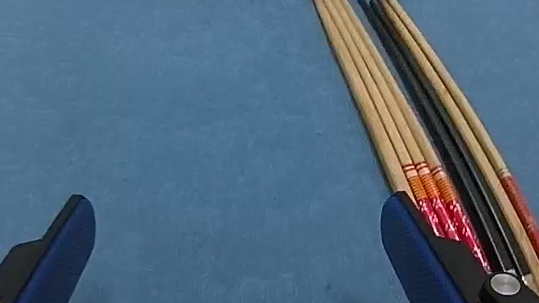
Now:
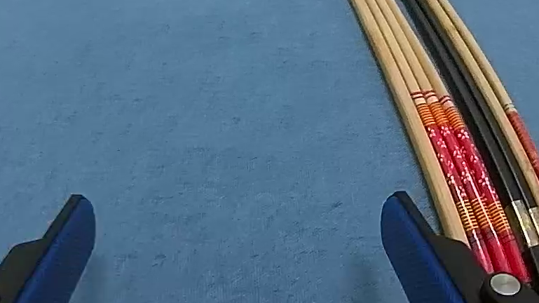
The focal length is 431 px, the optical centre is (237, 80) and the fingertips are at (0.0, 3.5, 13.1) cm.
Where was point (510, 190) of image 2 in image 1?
[502, 260]
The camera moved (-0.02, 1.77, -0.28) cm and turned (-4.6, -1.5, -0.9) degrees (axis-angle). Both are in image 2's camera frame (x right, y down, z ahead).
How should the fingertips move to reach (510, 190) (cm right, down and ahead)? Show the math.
Match in image 1: (502, 260)
Lens distortion: too large to triangulate
Estimated depth ≈ 14.1 cm
Right of the camera ≈ 10.8 cm
Down from the camera ≈ 4.3 cm
From the fingertips = (right, down, depth) − fingertips = (10.8, 4.3, 14.1) − (0.0, 3.5, 13.1) = (10.8, 0.8, 1.0) cm
Is that point where the fingertips would close? no
